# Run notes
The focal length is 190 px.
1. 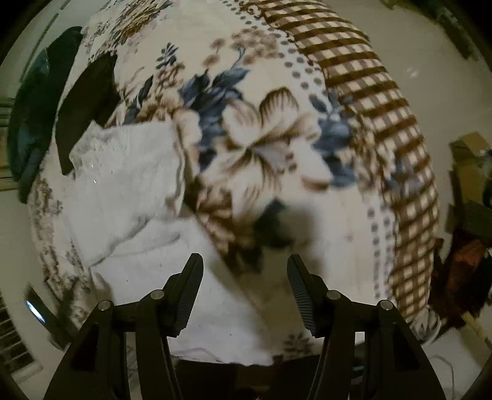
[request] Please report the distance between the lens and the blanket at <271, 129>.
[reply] 18.6 centimetres.
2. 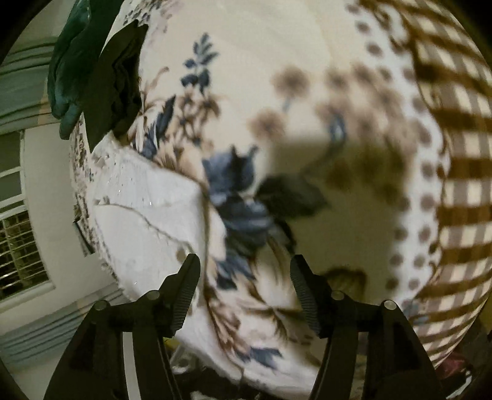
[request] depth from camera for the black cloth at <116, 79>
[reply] 19.7 centimetres.
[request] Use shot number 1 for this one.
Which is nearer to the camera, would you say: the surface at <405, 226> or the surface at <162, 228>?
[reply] The surface at <405, 226>.
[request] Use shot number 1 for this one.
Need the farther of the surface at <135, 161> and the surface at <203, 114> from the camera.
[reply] The surface at <135, 161>.
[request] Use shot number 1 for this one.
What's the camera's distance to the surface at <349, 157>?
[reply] 16.5 centimetres.
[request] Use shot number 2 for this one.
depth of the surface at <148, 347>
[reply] 4.5 centimetres.
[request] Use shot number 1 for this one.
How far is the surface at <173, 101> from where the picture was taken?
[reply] 21.9 centimetres.
